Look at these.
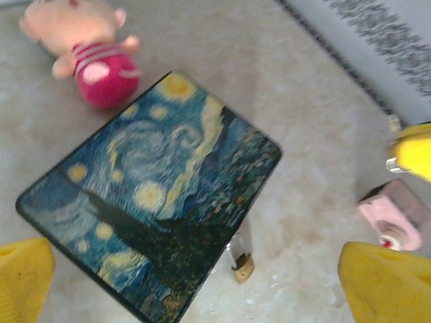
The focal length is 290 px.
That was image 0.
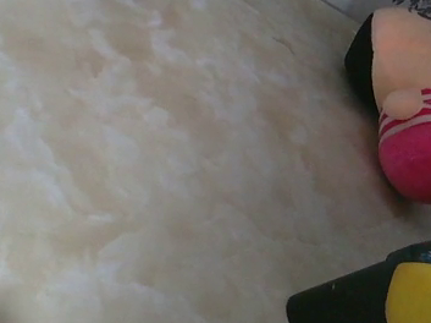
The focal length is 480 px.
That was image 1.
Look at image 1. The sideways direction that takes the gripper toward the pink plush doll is right.
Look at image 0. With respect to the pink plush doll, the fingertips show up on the right side of the frame.
